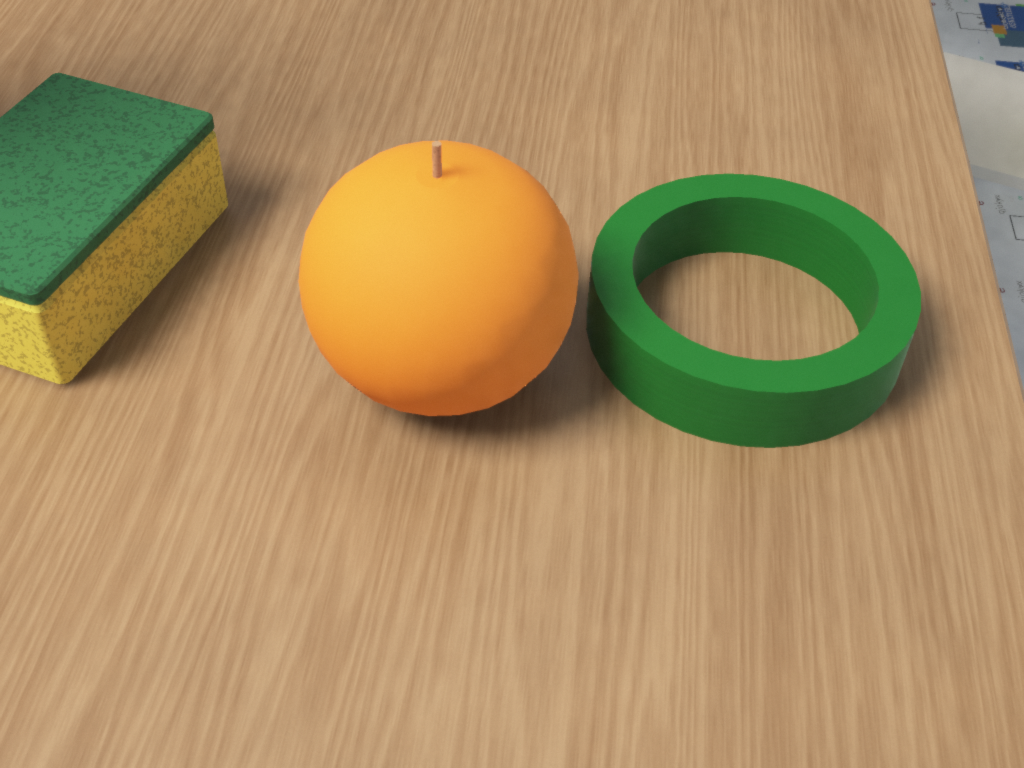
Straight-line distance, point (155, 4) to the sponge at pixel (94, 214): 19.7 centimetres.
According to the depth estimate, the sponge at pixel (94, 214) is 36.5 centimetres from the camera.
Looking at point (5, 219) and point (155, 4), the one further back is point (155, 4).
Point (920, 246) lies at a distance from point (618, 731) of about 21.9 centimetres.
